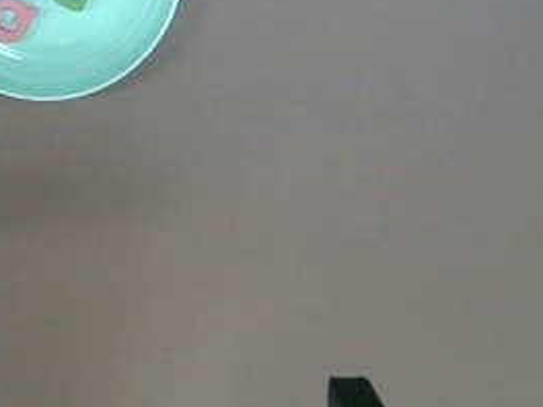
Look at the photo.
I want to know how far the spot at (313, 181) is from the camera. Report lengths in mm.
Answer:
About 631 millimetres
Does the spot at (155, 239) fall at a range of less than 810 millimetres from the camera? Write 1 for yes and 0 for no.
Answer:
1
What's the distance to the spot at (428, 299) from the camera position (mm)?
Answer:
About 678 millimetres
